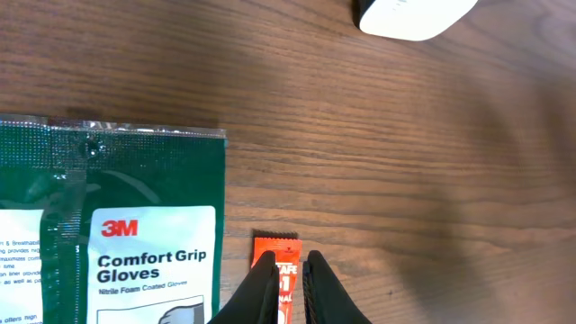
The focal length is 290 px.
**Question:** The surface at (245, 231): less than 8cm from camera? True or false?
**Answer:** False

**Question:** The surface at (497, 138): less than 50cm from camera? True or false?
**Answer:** True

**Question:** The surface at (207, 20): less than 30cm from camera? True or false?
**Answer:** True

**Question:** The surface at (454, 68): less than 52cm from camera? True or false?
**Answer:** True

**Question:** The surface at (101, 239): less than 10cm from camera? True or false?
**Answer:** False

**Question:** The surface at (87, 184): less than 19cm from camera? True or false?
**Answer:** True

